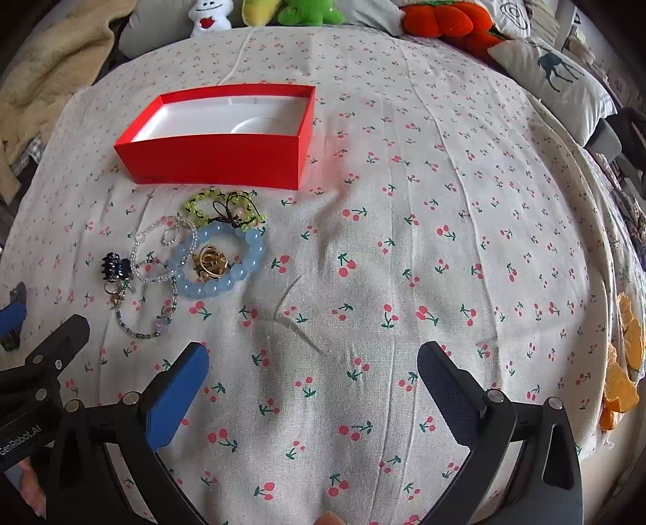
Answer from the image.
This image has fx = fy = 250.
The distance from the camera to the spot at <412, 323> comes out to 15.0 centimeters.
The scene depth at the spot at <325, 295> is 16.1 centimeters.
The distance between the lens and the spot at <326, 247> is 17.7 centimeters.
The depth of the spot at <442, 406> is 7.6 centimeters.
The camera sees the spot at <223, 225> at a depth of 18.4 centimeters.
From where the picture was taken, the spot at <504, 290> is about 16.5 centimeters away.
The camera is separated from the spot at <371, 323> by 14.9 centimeters.
